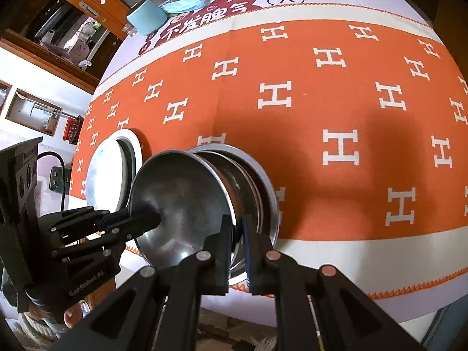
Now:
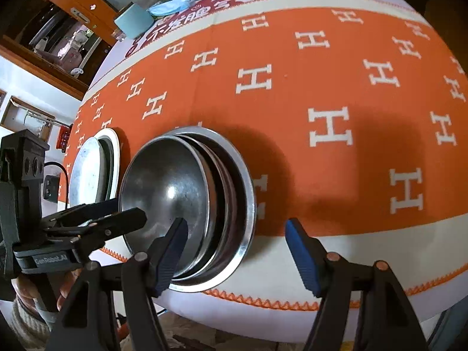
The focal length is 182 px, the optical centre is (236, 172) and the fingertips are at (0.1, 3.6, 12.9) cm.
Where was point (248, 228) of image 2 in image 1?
[272, 232]
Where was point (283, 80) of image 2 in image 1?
[302, 99]
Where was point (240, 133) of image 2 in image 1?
[262, 148]
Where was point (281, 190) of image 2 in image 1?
[296, 201]
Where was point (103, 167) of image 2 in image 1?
[125, 169]
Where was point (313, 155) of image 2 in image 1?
[325, 173]
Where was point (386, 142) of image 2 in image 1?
[388, 163]
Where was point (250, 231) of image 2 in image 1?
[274, 234]
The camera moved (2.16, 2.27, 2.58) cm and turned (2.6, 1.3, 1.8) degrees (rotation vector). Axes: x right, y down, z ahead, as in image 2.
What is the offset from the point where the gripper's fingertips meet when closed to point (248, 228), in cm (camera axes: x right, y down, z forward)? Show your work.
Same point in image 1: (272, 232)
Lens distortion: too large to triangulate
Depth by eye ≈ 12.2 cm
Right of the camera = (x - centre x) · depth / focal length = (248 - 236) · 12.2 / 182 = 0.8 cm
Down from the camera = (y - centre y) · depth / focal length = (228 - 172) · 12.2 / 182 = 3.8 cm
From the fingertips = (right, down, depth) - fingertips = (0.8, 3.8, 12.2) - (0.1, 3.6, 12.9) = (0.7, 0.2, -0.7) cm
Is that point where the fingertips would close? yes
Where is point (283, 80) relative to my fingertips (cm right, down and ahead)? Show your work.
Same point in image 1: (302, 99)
Lens distortion: too large to triangulate
Depth by eye ≈ 19.6 cm
Right of the camera ≈ 5.8 cm
Down from the camera ≈ -11.3 cm
From the fingertips = (right, down, depth) - fingertips = (5.8, -11.3, 19.6) - (0.1, 3.6, 12.9) = (5.7, -14.9, 6.7) cm
Is that point where the fingertips would close? no
